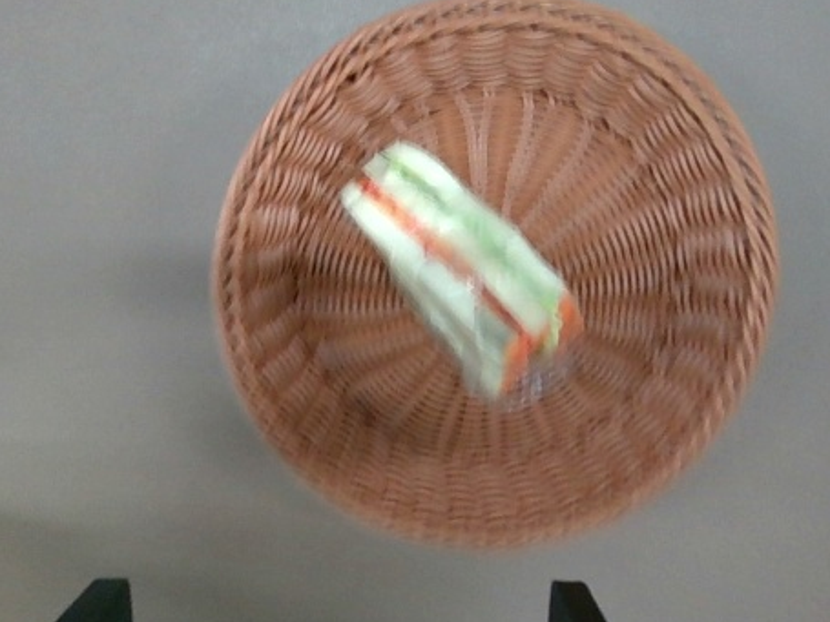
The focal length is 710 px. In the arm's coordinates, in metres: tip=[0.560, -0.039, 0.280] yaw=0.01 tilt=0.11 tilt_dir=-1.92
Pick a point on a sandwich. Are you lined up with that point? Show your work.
Sandwich: at (458, 267)
Where the gripper would land: (393, 330)
Gap right in the image ≈ 0.034 m
Gap up in the image ≈ 0.050 m
Image right, in the arm's axes = (cos(yaw), sin(yaw)) = (cos(0.01), sin(0.01)) = (1.000, 0.010)
Image up, in the arm's axes = (-sin(yaw), cos(yaw)) = (-0.010, 1.000)
Move = gap right * image right + gap up * image up = 0.034 * (1.000, 0.010) + 0.050 * (-0.010, 1.000) = (0.034, 0.050) m
Target = tip + move = (0.560, -0.039) + (0.034, 0.050) = (0.594, 0.011) m
Distance to move = sqrt(0.034^2 + 0.050^2) = 0.060 m
Lined up (within 0.02 m)? 0.060 >= 0.02, so no
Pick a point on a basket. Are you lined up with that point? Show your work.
Basket: at (650, 429)
Where the gripper would land: (393, 330)
Gap right in the image ≈ 0.149 m
Gap up in the image ≈ -0.055 m
Image right, in the arm's axes = (cos(yaw), sin(yaw)) = (cos(0.01), sin(0.01)) = (1.000, 0.010)
Image up, in the arm's axes = (-sin(yaw), cos(yaw)) = (-0.010, 1.000)
Move = gap right * image right + gap up * image up = 0.149 * (1.000, 0.010) + (-0.055) * (-0.010, 1.000) = (0.150, -0.054) m
Target = tip + move = (0.560, -0.039) + (0.150, -0.054) = (0.710, -0.093) m
Distance to move = sqrt(0.150^2 + (-0.054)^2) = 0.159 m
Lined up (within 0.02 m)? 0.159 >= 0.02, so no
